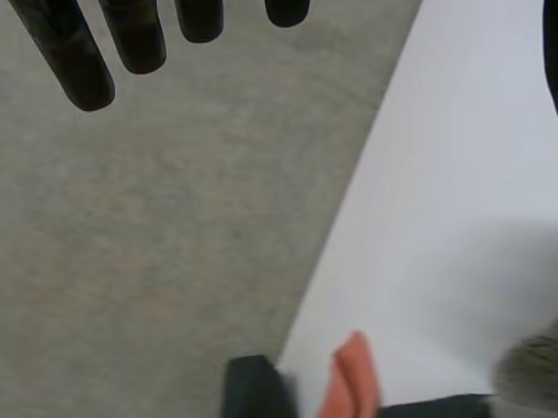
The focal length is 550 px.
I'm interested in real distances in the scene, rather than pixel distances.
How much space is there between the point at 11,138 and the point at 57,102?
57mm

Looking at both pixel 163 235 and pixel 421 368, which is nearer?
pixel 421 368

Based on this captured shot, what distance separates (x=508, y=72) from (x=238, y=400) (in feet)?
1.175

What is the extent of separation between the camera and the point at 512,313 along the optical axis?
0.286m

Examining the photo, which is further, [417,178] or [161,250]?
[161,250]

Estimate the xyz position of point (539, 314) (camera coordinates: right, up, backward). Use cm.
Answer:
(13.2, -5.3, -26.8)

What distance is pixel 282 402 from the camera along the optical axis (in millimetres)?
505

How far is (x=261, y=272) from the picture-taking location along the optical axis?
2.032 feet

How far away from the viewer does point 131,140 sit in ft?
1.908

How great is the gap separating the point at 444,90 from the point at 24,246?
0.438m

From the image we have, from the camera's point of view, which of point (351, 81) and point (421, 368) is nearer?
point (421, 368)

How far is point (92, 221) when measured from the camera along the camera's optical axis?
57.6 centimetres

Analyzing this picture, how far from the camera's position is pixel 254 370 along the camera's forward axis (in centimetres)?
51.3

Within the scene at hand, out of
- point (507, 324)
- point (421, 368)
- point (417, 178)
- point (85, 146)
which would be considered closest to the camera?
point (507, 324)

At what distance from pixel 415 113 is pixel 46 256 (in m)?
0.399

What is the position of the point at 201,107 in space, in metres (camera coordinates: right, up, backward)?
(-0.083, 0.109, -0.598)

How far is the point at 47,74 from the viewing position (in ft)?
1.842

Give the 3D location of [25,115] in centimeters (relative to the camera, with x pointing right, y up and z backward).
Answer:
(-25.3, 9.3, -55.8)

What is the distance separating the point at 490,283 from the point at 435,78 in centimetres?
26.4

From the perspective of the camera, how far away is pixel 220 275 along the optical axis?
609mm

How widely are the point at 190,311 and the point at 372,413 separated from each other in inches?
11.70

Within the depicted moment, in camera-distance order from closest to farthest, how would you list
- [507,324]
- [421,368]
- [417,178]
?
[507,324]
[421,368]
[417,178]

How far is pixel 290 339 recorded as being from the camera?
0.615 m
